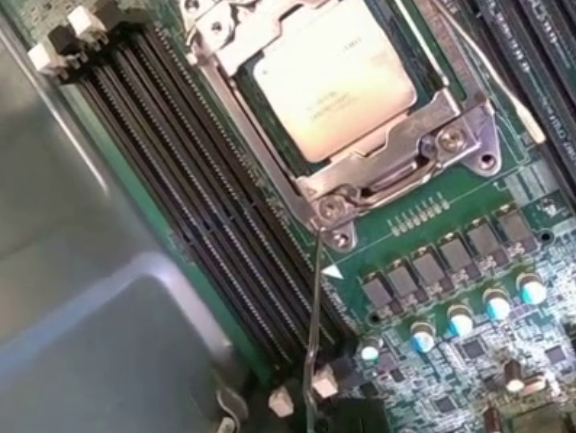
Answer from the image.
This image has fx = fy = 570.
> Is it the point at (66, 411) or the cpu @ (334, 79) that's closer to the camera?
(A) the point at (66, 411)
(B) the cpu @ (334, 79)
(A) the point at (66, 411)
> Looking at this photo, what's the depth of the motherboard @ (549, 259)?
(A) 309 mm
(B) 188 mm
(B) 188 mm
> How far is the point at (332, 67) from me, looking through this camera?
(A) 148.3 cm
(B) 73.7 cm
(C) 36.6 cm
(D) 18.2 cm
(D) 18.2 cm
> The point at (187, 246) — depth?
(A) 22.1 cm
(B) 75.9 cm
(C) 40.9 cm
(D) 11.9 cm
(A) 22.1 cm
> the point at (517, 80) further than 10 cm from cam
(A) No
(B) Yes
(B) Yes
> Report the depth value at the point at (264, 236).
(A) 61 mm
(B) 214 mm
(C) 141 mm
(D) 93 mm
(B) 214 mm
